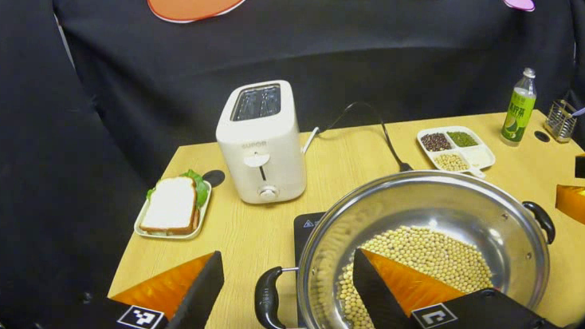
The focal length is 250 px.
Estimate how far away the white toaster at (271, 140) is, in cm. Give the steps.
Physical span ≈ 11.2 cm
Edges: (221, 150), (299, 136)
Span in pixels = sqrt((299 - 221)^2 + (150 - 136)^2) = 79 px
Depth = focal length * physical span / span in pixels = 250 * 11.2 / 79 = 35.4 cm
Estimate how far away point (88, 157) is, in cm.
50.0
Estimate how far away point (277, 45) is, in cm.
53.9
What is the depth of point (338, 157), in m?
0.51
